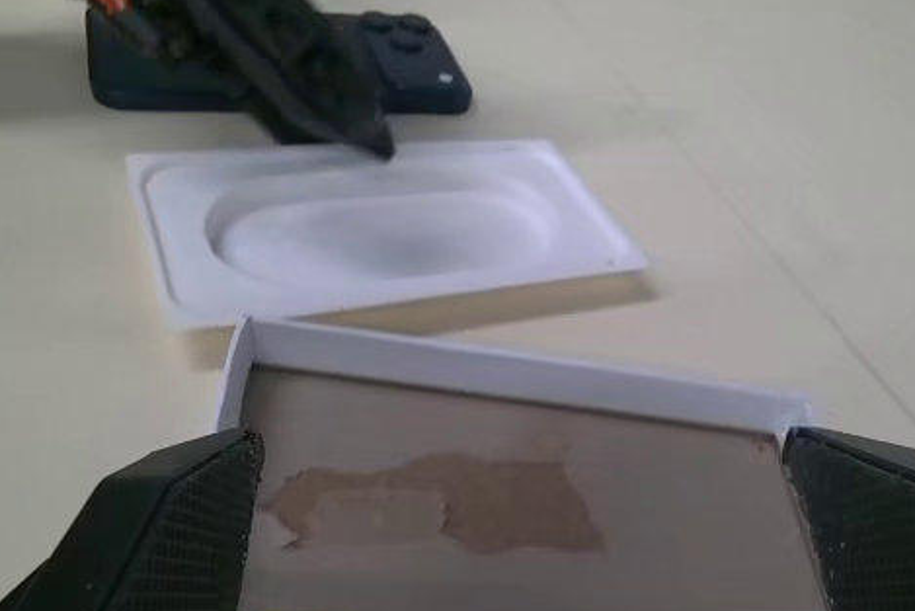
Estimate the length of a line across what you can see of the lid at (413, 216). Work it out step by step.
Real span ≈ 17.1 cm
Endpoints: (150, 243), (593, 199)
Apparent span = √((593 - 150)² + (243 - 199)²) = 445 px
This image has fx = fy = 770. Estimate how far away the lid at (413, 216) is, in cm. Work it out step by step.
Depth = focal length · real span / apparent span = 770 · 17.1 / 445 = 29.6 cm
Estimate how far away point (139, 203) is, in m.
0.264
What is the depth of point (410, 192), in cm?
30.1
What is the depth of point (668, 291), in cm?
28.7
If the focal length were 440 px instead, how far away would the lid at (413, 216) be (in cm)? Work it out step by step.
Depth = focal length · real span / apparent span = 440 · 17.1 / 445 = 16.9 cm
